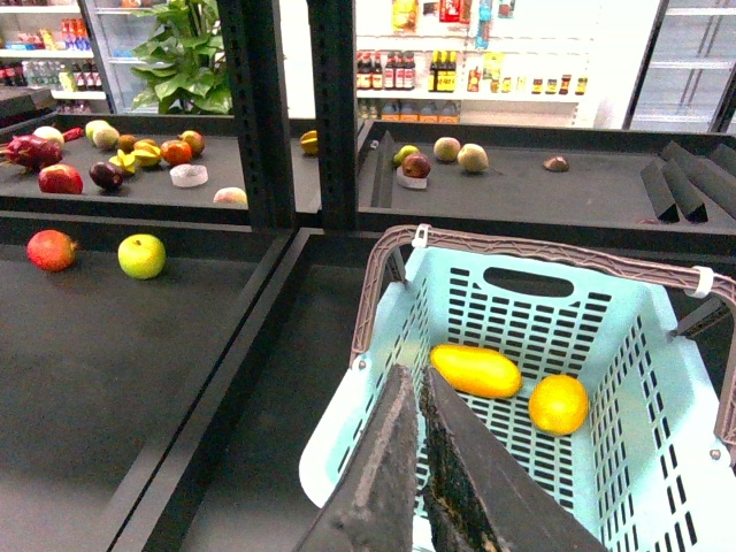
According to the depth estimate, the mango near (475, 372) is 590mm from the camera.
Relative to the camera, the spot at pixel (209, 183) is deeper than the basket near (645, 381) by 833mm.
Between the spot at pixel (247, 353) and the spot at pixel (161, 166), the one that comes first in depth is the spot at pixel (247, 353).
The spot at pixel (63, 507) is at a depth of 484mm.
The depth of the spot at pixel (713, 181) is 1222mm.
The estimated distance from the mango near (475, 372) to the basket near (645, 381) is 198mm.
